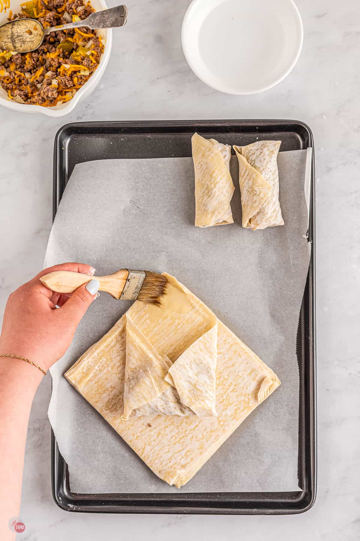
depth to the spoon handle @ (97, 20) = 60 centimetres.
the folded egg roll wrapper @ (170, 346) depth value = 62 centimetres.
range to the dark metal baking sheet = 65 centimetres.
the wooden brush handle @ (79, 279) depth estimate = 56 centimetres.
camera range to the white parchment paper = 63 centimetres.
